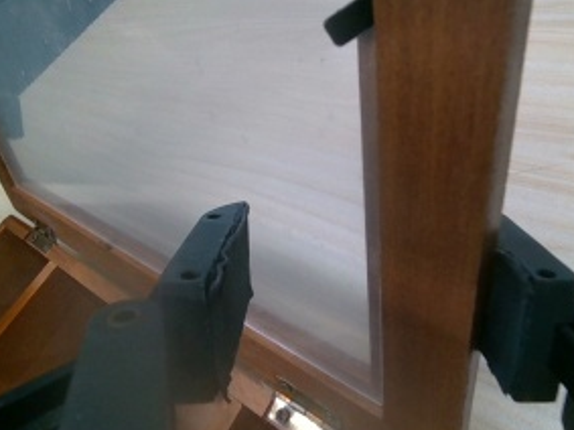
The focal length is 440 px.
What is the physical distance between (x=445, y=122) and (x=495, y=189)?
13mm

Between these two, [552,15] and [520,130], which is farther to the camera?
[552,15]

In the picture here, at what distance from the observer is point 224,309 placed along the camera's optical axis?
79 mm

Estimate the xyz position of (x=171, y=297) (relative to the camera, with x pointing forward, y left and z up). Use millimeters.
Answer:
(71, 18, -13)

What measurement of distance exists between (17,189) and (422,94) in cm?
24.3

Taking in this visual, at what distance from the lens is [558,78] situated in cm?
21.9

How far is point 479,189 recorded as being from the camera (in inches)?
2.48

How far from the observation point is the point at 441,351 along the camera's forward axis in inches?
3.16

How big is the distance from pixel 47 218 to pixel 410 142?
8.48 inches

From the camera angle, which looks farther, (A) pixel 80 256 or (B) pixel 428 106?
(A) pixel 80 256

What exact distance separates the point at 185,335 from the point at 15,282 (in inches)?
9.05

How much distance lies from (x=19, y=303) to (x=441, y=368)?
20.0 cm

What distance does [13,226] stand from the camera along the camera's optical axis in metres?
0.255

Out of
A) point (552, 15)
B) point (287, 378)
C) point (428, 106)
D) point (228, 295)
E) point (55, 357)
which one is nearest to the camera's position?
point (428, 106)

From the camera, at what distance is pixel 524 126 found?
212 mm

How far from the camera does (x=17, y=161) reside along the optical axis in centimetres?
23.0

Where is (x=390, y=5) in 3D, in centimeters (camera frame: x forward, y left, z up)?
(5.7, -1.4, 2.8)

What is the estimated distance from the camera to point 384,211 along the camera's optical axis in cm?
7.4

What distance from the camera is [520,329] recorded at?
7.0cm

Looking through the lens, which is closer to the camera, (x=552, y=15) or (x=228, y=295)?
(x=228, y=295)

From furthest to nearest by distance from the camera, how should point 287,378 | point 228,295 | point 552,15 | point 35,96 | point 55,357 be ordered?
1. point 552,15
2. point 55,357
3. point 35,96
4. point 287,378
5. point 228,295

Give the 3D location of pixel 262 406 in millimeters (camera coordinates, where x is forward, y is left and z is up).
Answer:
(119, 6, -51)

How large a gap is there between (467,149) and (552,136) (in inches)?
6.95
